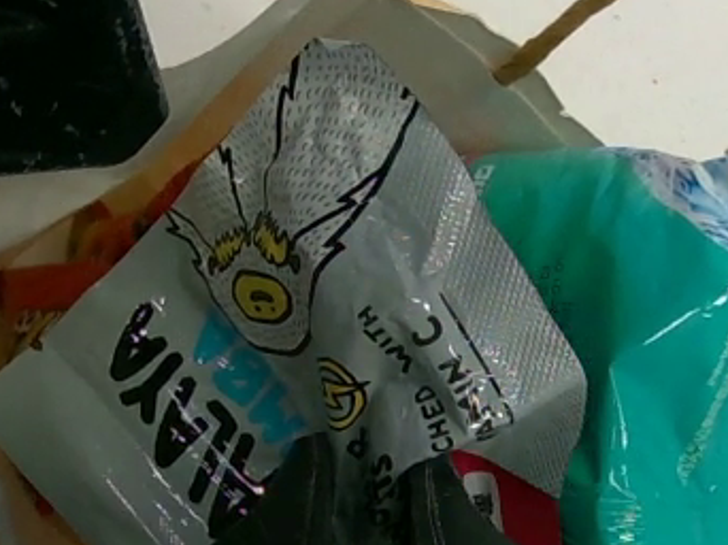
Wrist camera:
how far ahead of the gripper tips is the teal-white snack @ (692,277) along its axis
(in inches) 0.4 in
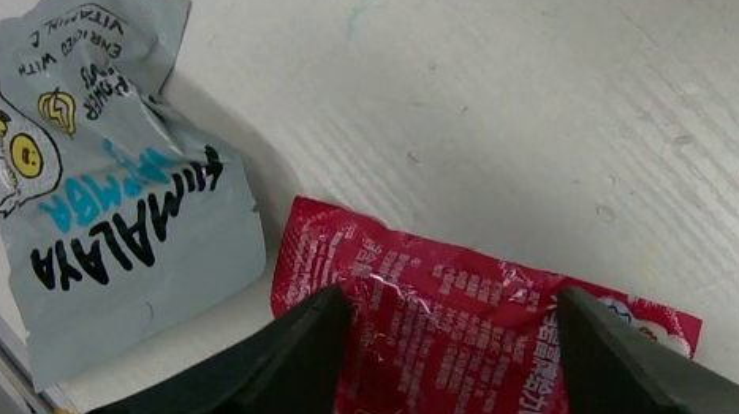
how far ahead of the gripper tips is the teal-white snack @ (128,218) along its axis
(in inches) 1.0 in
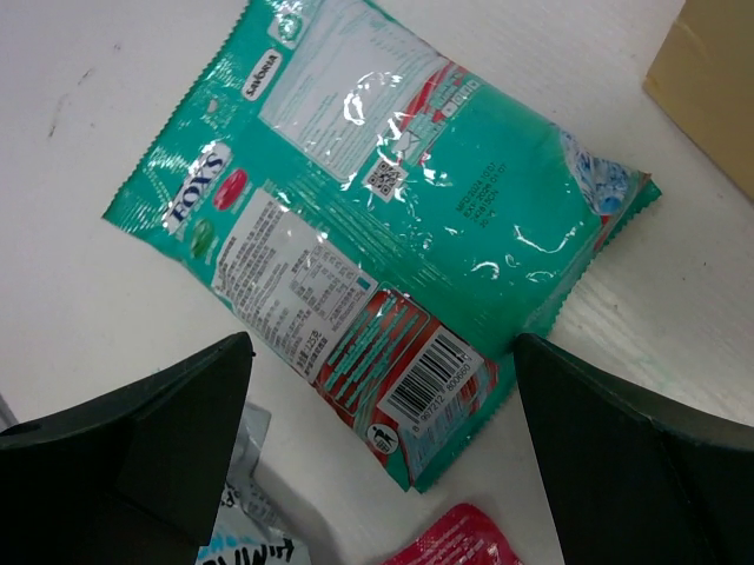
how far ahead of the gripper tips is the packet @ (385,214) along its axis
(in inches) 1.4 in
